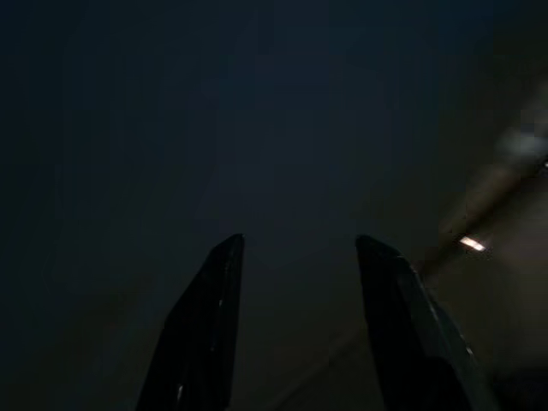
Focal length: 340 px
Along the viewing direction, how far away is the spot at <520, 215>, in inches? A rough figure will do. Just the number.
32

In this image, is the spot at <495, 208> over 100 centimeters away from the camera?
no

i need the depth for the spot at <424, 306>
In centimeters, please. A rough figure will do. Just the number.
7

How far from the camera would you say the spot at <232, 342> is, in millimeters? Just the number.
88

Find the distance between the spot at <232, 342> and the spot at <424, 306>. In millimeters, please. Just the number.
48

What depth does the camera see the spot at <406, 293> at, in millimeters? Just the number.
76

